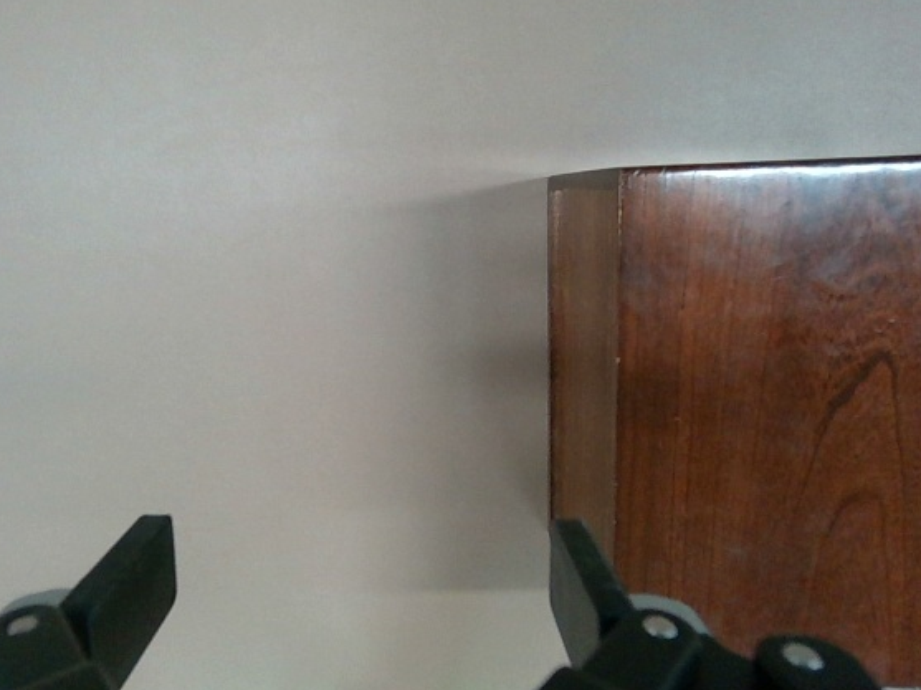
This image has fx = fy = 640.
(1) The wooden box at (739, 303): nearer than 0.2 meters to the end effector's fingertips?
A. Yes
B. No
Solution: B
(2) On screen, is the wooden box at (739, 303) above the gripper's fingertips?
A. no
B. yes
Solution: B
